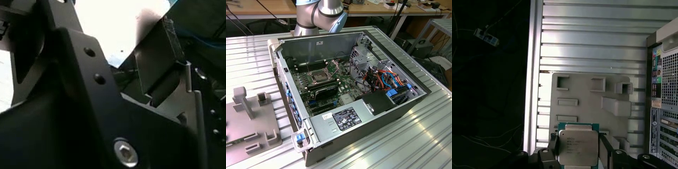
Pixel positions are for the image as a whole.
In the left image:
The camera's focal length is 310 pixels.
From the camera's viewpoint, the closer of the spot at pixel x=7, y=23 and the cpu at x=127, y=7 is the spot at pixel x=7, y=23.
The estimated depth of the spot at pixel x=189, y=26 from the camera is 54 inches.
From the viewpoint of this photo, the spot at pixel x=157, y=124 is 4 inches away.
